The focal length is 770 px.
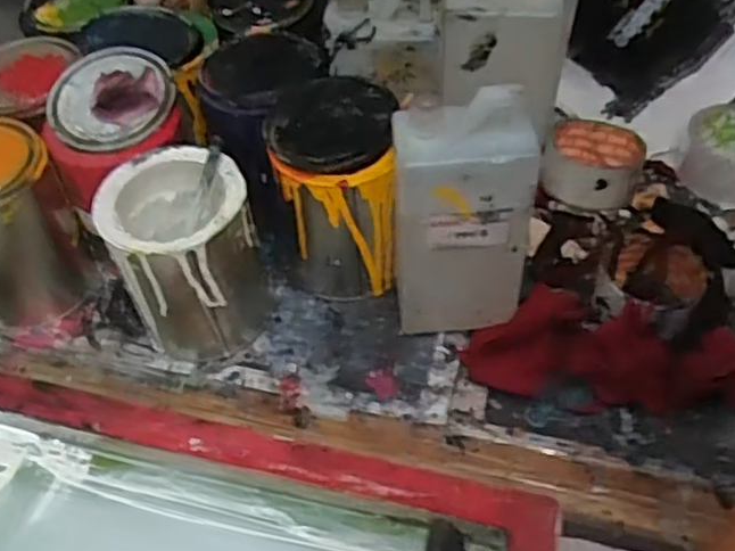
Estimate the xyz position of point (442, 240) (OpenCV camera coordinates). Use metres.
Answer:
(0.053, -0.025, 0.553)

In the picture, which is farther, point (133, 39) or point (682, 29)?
point (682, 29)

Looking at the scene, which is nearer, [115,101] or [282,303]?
[115,101]

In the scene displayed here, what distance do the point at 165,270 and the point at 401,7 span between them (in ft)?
0.90

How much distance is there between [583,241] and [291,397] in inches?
11.23

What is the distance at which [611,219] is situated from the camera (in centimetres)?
68.0

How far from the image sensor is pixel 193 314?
24.35 inches

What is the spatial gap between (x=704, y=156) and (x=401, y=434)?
404 mm

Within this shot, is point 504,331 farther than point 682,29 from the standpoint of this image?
No

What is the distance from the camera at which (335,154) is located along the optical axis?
56.2 centimetres

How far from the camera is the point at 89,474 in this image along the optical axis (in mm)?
569

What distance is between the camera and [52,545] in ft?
1.74

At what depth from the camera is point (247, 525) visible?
54.3 cm

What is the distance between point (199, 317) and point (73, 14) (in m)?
0.31

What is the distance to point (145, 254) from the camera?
52.6 cm

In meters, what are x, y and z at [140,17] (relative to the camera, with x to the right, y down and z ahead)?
(-0.205, -0.232, 0.687)

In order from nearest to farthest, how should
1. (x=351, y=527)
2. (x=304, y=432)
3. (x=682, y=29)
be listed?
(x=351, y=527), (x=304, y=432), (x=682, y=29)

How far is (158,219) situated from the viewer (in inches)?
24.99

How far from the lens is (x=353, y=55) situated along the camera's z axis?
1.963ft

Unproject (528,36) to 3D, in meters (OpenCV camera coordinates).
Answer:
(0.131, -0.194, 0.631)

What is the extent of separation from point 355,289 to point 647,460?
0.27 meters

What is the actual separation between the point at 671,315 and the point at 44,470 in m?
0.49

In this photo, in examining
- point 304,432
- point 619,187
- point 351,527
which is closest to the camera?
point 351,527
